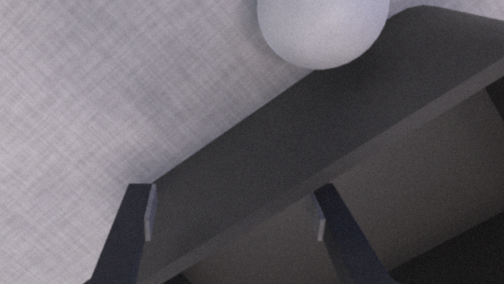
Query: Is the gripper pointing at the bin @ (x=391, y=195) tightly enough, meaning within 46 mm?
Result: No
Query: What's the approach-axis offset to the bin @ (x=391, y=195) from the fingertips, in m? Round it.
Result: ~0.04 m
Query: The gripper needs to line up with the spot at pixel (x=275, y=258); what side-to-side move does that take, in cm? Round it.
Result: Right 3 cm
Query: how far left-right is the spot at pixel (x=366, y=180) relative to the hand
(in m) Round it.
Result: Right 0.08 m
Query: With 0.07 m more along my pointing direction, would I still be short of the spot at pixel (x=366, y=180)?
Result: No
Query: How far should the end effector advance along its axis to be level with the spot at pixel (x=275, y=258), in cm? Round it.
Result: ~4 cm
